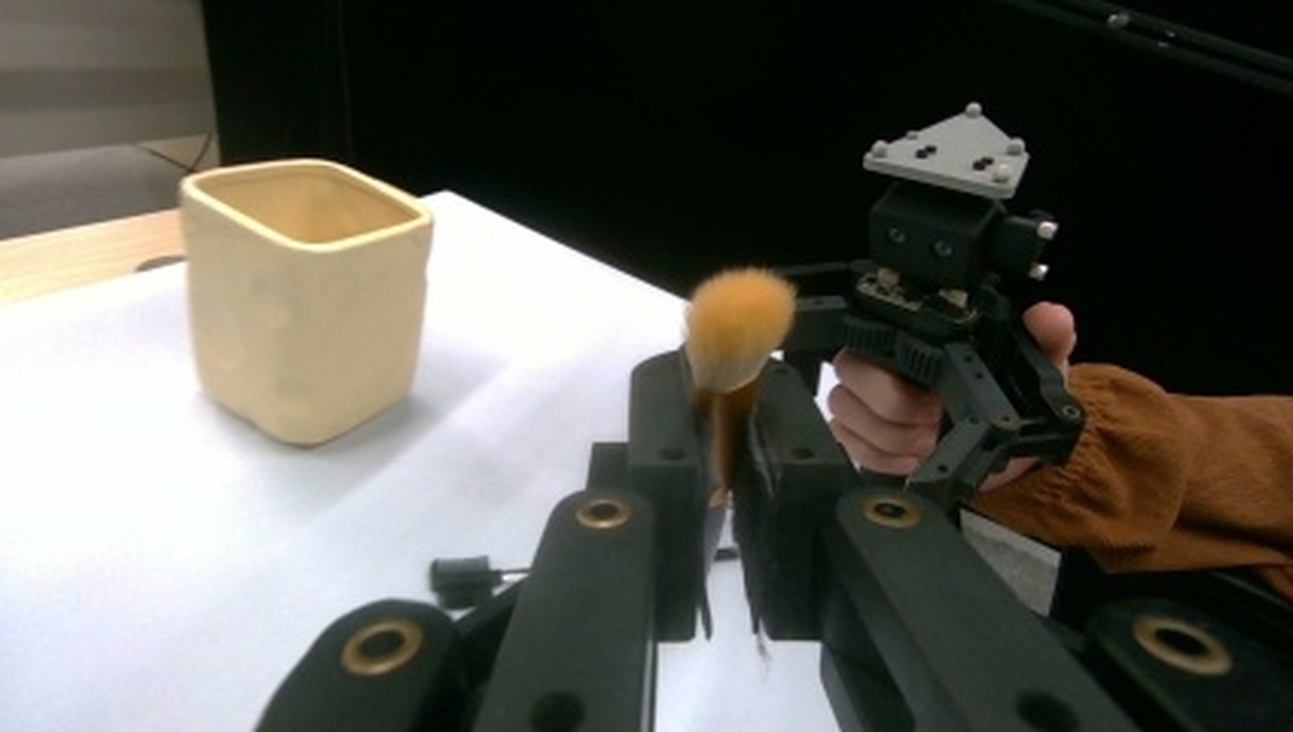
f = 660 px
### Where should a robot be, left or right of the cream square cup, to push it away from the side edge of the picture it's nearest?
left

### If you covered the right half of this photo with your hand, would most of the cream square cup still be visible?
yes

